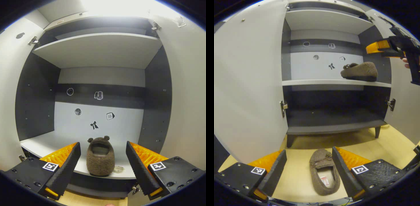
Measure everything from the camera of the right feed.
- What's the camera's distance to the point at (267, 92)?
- 18.0 cm
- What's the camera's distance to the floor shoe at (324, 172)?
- 22.0 cm
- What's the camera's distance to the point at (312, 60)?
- 51.0 cm
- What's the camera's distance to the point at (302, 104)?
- 55.2 cm
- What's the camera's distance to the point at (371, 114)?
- 42.6 cm
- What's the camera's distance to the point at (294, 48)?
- 46.9 cm
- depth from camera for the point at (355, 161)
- 8.4 cm
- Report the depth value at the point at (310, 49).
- 48.3 cm
